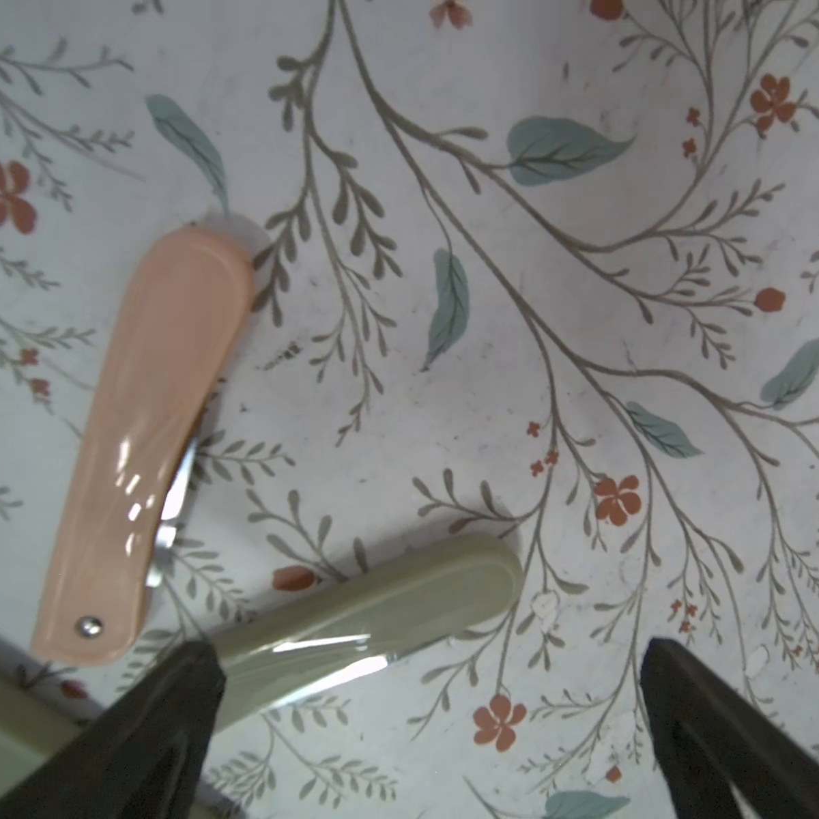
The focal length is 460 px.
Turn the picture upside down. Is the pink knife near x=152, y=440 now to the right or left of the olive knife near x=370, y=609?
right
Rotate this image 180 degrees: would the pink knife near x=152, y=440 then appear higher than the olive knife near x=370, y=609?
no
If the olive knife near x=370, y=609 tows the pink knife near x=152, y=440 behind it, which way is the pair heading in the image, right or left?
right
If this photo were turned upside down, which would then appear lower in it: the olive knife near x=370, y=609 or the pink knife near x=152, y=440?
the pink knife
